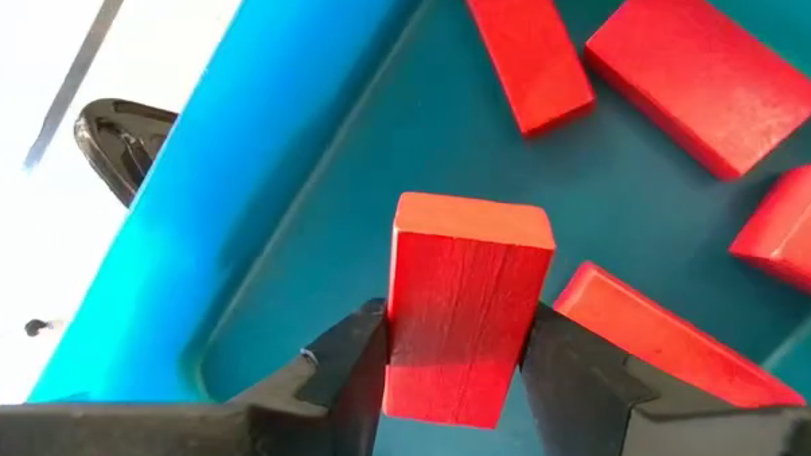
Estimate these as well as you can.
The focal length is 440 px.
**How far are the tips of the gripper jaws from the upright red block? Answer in inches.**
0.6 inches

